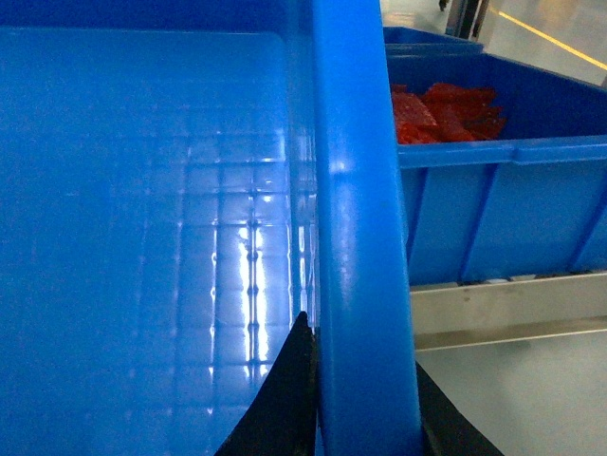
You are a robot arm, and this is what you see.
[request] Camera-to-blue bin @ <503, 190> range? (Unit: centimeters) No need to be exact. Use a full sentence.
[reply] The distance from the camera to the blue bin @ <503, 190> is 35 centimeters.
[request] Camera-to-metal rail @ <512, 308> range? (Unit: centimeters) No need to be exact. Use a full sentence.
[reply] The distance from the camera to the metal rail @ <512, 308> is 44 centimeters.
[request] Camera-to-surface at <253, 132> range? (Unit: centimeters) No need to be exact. Use a full sentence.
[reply] The distance from the camera to the surface at <253, 132> is 25 centimeters.
[request] Camera-to-surface at <378, 415> range? (Unit: centimeters) No need to be exact. Use a full sentence.
[reply] The distance from the camera to the surface at <378, 415> is 6 centimeters.
[request] Camera-to-surface at <246, 213> range? (Unit: centimeters) No need to be exact. Use a full sentence.
[reply] The distance from the camera to the surface at <246, 213> is 24 centimeters.
[request] Camera-to-surface at <229, 379> range? (Unit: centimeters) No need to be exact. Use a full sentence.
[reply] The distance from the camera to the surface at <229, 379> is 20 centimeters.
[request] Depth estimate for the surface at <199, 208>, please. (Unit: centimeters) No need to be exact. Use a full sentence.
[reply] The surface at <199, 208> has a depth from the camera of 23 centimeters.
[request] Of the two, the surface at <427, 123> and the surface at <281, 60>, which is closest to the camera? Use a full sentence.
[reply] Looking at the surface at <427, 123> and the surface at <281, 60>, the camera sits closer to the surface at <281, 60>.
